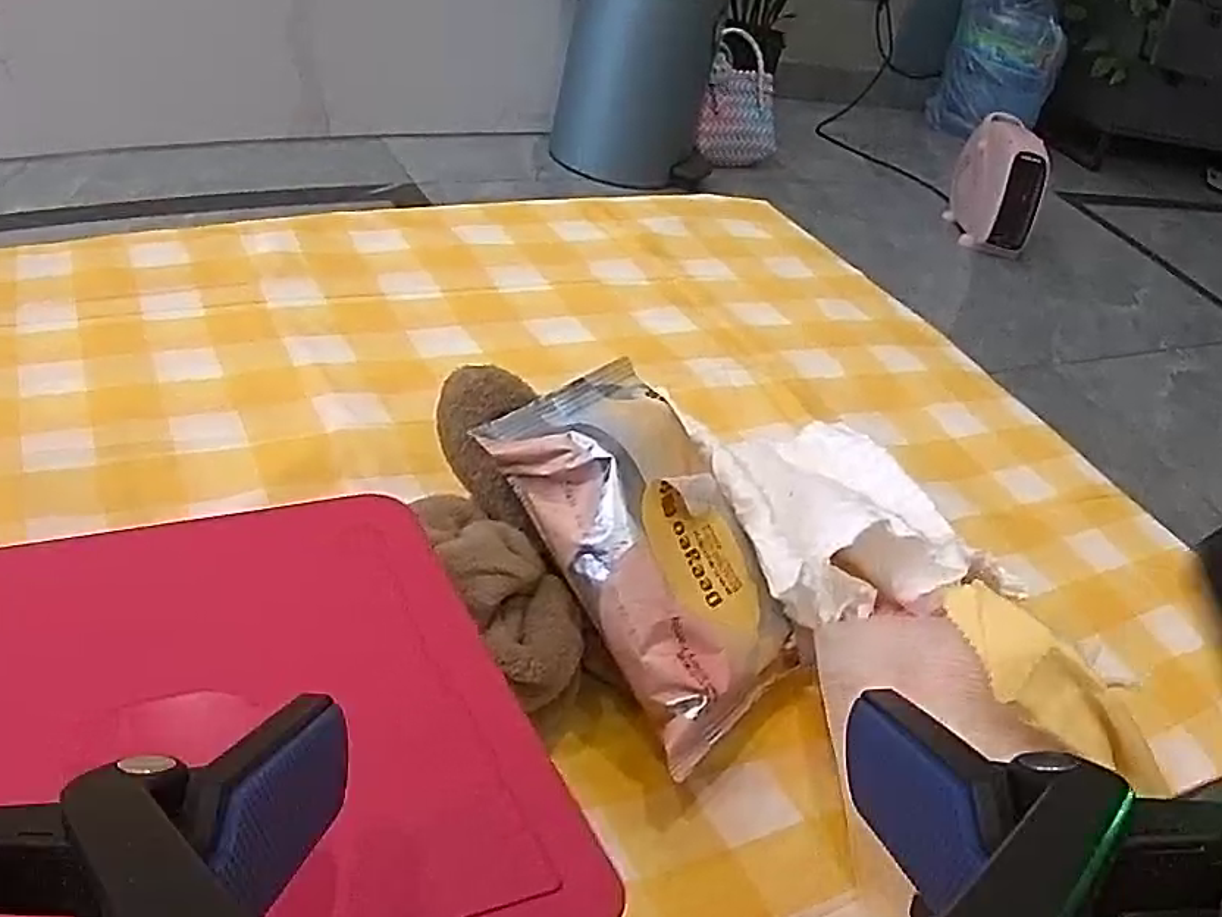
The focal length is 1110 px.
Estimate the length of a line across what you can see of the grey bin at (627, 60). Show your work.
True span ≈ 25.4 cm
Edges: (567, 50), (709, 74)
Span in the image = √((709 − 567)² + (74 − 50)²) = 144 px
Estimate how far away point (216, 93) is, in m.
1.699
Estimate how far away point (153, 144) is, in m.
1.697
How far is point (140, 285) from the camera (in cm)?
53.5
